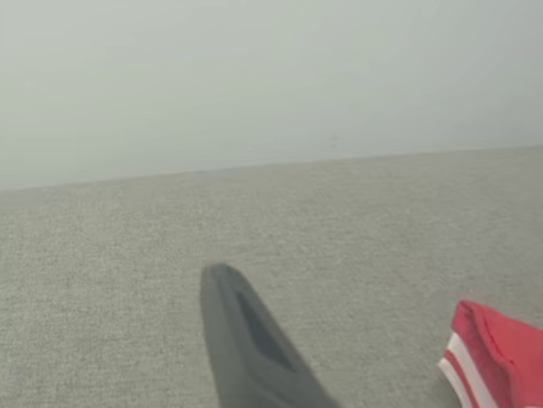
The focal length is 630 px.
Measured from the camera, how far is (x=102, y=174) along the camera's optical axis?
0.693 metres

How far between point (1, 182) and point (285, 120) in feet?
1.060

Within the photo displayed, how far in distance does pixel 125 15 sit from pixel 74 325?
0.409 metres

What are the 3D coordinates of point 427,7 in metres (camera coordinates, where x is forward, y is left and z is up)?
(0.706, -0.152, 0.198)

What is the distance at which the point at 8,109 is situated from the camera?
2.095 ft

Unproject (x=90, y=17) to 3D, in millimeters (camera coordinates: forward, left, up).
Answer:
(620, 179, 190)

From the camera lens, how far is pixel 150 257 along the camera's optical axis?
378mm

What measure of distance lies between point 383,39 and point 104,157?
31.7cm

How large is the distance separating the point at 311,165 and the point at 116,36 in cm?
26.0

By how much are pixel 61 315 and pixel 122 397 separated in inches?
2.83

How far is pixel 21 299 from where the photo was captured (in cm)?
33.1

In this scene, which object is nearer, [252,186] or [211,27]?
[252,186]

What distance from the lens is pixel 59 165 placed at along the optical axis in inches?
26.67

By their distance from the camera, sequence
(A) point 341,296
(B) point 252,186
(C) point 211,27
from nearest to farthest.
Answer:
(A) point 341,296 < (B) point 252,186 < (C) point 211,27

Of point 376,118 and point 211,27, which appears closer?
point 211,27

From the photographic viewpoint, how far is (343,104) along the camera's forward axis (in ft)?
2.390

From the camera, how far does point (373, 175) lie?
1.617 ft

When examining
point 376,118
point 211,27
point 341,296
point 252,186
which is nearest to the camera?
point 341,296

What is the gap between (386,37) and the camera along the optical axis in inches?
27.91

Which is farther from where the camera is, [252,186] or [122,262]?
[252,186]

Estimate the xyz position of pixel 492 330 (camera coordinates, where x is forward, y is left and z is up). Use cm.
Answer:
(27.2, -8.5, -5.0)

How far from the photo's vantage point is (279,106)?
0.711m

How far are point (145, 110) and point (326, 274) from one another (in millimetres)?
380
